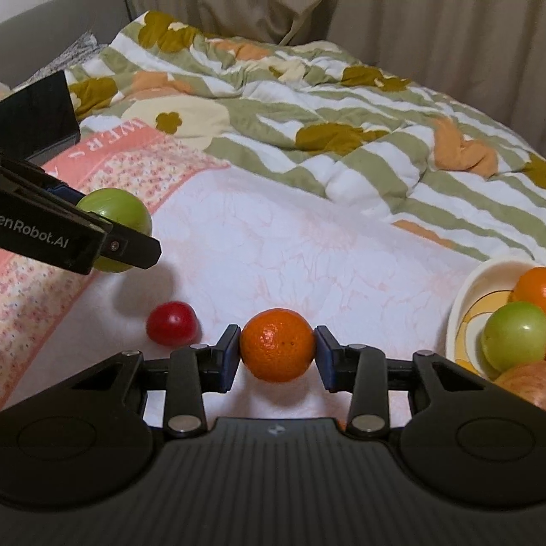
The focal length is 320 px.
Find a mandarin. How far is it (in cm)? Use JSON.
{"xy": [277, 345], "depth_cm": 12.4}
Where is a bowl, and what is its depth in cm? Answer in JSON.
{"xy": [460, 311], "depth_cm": 18.6}
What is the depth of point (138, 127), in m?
0.379
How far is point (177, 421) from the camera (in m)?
0.058
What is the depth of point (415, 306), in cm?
22.2
